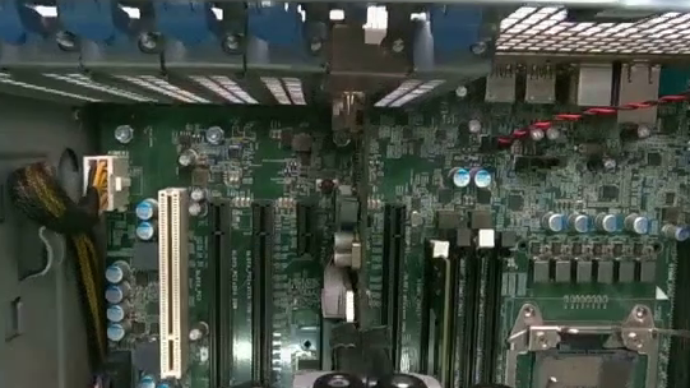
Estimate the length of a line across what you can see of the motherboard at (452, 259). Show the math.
True size ≈ 27.3 cm
Opposite edges: (108, 254), (678, 263)
Apparent size = sqrt((678 - 108)^2 + (263 - 254)^2) = 570 px
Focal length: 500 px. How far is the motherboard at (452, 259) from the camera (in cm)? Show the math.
Distance from the camera = focal length * true size / apparent size = 500 * 27.3 / 570 = 23.9 cm
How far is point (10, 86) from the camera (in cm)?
15.2
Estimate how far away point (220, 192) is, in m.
0.23
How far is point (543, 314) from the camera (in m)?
0.24
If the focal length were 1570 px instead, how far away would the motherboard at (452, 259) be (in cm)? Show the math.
Distance from the camera = focal length * true size / apparent size = 1570 * 27.3 / 570 = 75.2 cm
